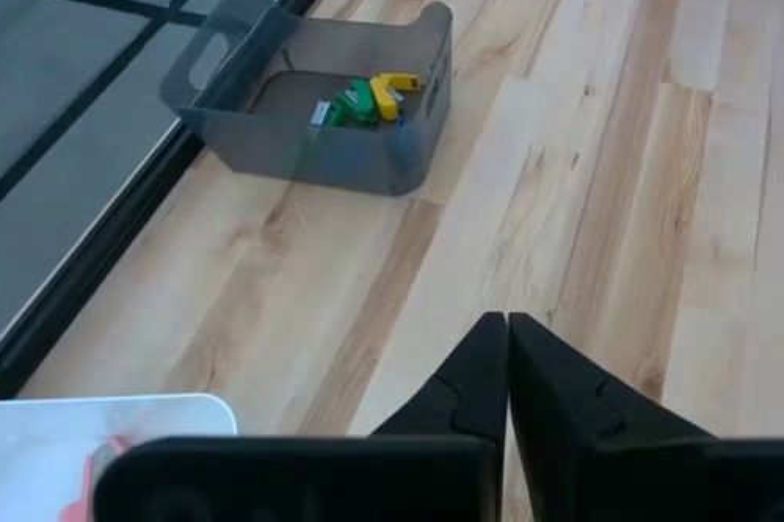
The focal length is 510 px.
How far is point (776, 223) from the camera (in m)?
0.361
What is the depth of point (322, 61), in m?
0.467
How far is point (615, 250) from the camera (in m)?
0.361
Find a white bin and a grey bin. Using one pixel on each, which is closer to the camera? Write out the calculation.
White bin: at (27, 441), depth ≈ 28.3 cm
Grey bin: at (295, 57), depth ≈ 47.2 cm
Depths: 28.3 < 47.2
Closer to the camera: white bin
